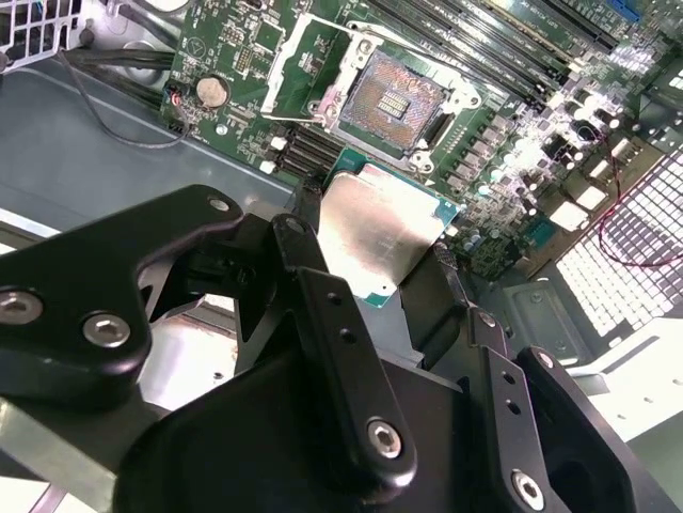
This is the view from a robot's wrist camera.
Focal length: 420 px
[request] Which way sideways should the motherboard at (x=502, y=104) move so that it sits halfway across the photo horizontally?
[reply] Left
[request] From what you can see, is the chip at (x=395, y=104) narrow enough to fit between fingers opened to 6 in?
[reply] Yes
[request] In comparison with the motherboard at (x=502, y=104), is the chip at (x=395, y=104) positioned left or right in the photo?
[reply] Left
